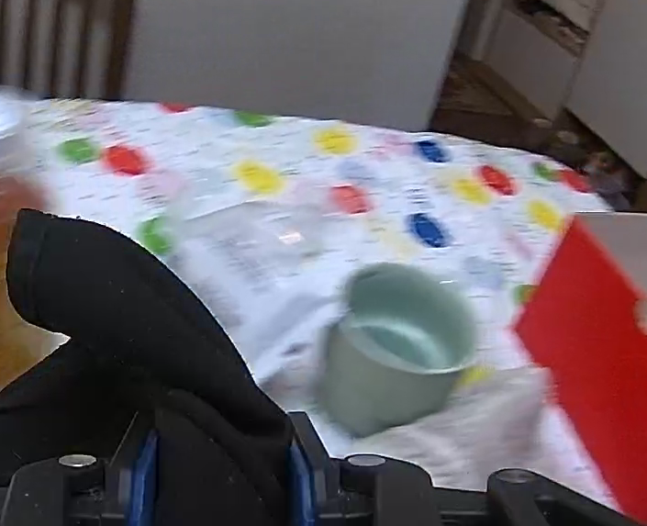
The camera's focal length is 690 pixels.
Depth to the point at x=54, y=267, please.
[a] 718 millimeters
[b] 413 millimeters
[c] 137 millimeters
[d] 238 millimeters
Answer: c
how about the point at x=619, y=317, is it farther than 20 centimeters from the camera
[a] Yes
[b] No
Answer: a
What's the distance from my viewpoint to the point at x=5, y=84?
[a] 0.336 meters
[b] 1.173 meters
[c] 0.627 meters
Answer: b
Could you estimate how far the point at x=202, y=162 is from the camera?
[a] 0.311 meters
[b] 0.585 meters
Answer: b
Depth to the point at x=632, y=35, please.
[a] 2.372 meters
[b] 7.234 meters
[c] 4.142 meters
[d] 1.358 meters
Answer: a
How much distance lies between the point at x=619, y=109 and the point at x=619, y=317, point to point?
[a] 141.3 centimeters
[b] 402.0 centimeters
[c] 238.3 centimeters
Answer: c
